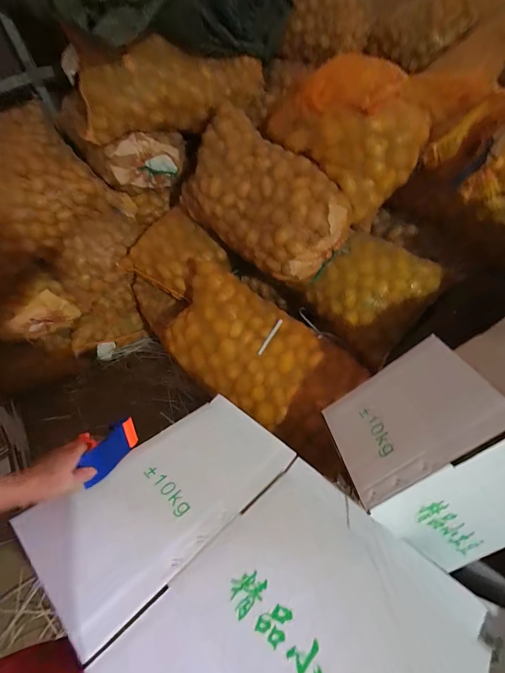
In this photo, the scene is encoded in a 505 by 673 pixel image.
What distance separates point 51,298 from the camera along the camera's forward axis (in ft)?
4.32

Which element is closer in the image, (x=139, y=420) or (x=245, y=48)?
(x=245, y=48)

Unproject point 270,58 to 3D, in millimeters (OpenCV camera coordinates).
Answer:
(68, -1082, 1303)

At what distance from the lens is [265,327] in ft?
3.22

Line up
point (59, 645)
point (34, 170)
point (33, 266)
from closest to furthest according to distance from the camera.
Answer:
1. point (59, 645)
2. point (34, 170)
3. point (33, 266)

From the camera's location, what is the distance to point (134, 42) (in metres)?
0.94

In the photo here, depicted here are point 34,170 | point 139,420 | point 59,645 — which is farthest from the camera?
point 139,420

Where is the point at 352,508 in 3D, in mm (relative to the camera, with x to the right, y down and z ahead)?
(194, 334, 649)

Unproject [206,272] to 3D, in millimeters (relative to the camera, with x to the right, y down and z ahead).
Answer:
(-142, -197, 1037)

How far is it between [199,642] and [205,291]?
798 millimetres

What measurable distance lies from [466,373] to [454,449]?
13.3 centimetres

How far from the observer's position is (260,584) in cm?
50.8

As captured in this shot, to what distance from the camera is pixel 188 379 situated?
1.61 metres

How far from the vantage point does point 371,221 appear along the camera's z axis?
1.10 metres

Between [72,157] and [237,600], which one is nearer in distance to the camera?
[237,600]

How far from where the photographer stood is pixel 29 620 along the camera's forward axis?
1.05m

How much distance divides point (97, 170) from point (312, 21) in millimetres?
991

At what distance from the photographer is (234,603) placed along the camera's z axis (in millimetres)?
481

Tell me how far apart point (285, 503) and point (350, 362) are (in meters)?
0.42

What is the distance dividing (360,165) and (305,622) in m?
1.00

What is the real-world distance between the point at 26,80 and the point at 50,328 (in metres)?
1.01

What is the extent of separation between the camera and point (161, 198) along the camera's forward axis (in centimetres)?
132.1

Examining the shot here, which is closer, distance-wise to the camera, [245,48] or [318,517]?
[318,517]
